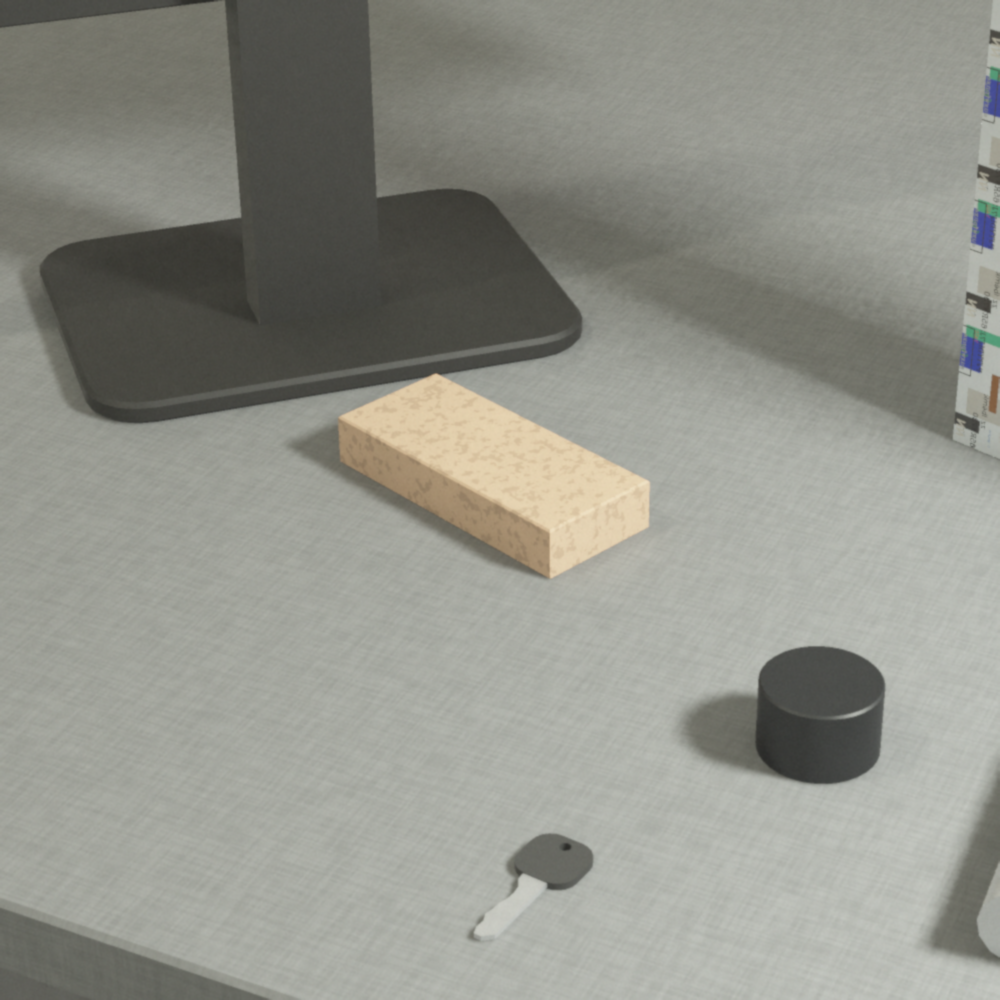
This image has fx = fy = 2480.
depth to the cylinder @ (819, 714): 801mm
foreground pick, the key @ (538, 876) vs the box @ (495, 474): The key
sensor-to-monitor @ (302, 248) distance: 1071mm
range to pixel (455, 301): 1100mm
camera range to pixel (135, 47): 1404mm
